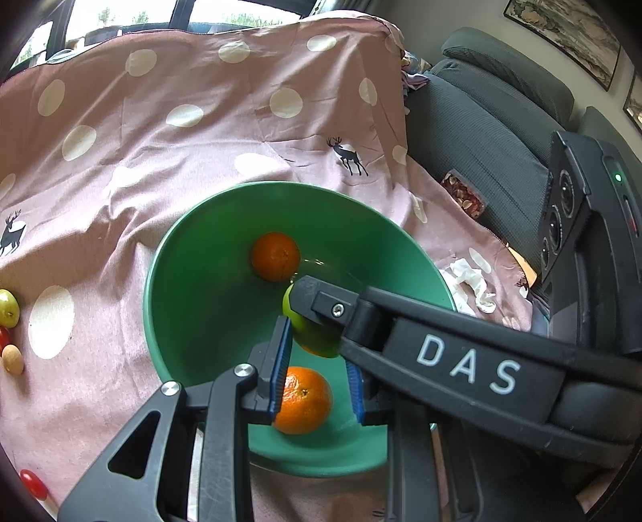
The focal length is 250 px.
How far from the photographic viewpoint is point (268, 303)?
202mm

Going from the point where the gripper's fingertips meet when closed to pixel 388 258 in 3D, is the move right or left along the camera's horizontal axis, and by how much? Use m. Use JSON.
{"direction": "right", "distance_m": 0.060}

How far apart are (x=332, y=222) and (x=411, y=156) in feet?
1.559

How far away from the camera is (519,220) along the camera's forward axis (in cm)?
45.2

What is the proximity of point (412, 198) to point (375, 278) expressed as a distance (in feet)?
0.865

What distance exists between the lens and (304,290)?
0.363ft

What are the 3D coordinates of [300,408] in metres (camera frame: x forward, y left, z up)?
(0.120, 0.012, -0.081)

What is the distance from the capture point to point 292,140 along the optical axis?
1.332 ft

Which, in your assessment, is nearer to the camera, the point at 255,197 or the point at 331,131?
the point at 255,197

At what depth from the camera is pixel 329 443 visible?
0.429ft

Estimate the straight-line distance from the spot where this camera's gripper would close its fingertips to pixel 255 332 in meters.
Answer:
0.075

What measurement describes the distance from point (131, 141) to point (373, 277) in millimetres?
388

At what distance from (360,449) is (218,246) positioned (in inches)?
6.64

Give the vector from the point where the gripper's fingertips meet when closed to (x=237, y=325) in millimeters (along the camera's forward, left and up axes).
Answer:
(48, 65, -13)

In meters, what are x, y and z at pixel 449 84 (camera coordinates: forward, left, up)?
(0.569, -0.419, 0.586)

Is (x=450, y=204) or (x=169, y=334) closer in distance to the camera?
(x=169, y=334)

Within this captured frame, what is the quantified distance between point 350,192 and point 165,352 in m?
0.348

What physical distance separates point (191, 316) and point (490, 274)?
20.32 inches

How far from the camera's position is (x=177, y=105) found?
30.9 centimetres

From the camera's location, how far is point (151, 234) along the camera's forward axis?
0.167m

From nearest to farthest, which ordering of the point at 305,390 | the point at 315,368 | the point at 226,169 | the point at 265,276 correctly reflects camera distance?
the point at 305,390 → the point at 315,368 → the point at 265,276 → the point at 226,169

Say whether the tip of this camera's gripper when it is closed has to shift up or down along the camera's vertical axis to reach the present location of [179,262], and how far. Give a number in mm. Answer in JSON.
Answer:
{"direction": "up", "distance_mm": 35}

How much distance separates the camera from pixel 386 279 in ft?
0.723

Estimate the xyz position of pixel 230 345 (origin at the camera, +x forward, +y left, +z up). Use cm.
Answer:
(16.6, 6.7, -6.1)

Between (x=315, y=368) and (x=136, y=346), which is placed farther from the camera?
(x=315, y=368)

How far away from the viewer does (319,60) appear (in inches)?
15.38

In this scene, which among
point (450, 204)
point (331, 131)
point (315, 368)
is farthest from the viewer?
point (450, 204)
